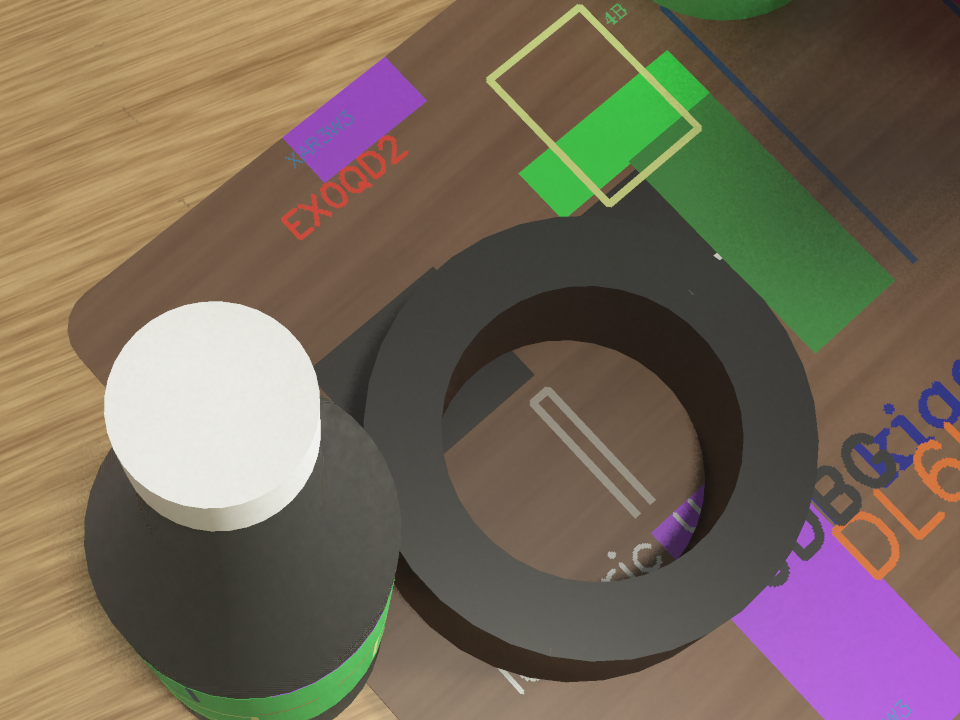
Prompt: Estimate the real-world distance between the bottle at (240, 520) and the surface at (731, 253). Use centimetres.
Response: 28.1 cm.

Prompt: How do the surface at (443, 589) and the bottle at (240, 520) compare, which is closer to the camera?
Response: The bottle at (240, 520).

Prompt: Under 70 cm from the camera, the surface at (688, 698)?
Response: Yes.

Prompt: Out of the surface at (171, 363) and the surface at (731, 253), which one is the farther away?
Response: The surface at (731, 253).

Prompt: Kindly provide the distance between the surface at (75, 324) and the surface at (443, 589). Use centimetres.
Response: 13.6 cm.

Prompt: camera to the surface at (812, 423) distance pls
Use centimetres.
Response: 44.7 cm.

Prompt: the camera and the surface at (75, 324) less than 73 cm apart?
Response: Yes.

